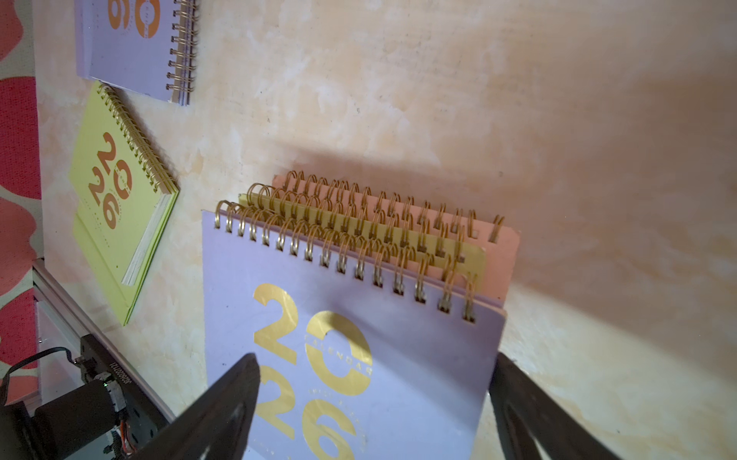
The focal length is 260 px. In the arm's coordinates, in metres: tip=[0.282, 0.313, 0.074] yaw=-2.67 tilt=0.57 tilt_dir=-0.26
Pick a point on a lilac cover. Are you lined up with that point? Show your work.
Lilac cover: pixel (415, 413)
Going straight down, the gripper lands at: (383, 353)
Offset right in the picture: about 0.014 m
Offset up in the picture: about -0.019 m
Picture right, in the arm's axes = (cos(yaw), sin(yaw)) = (cos(-2.67), sin(-2.67)) = (-0.891, -0.454)
Picture up, in the arm's axes = (-sin(yaw), cos(yaw)) = (0.454, -0.891)
Move = offset right * picture right + offset up * picture up = 0.014 * (-0.891, -0.454) + (-0.019) * (0.454, -0.891) = (-0.021, 0.011) m
New position = tip + move = (0.282, 0.313) + (-0.021, 0.011) = (0.261, 0.324) m
Length of the move = sqrt((-0.021)^2 + 0.011^2) = 0.024 m
Lined up (within 0.02 m)? 0.024 >= 0.02, so no
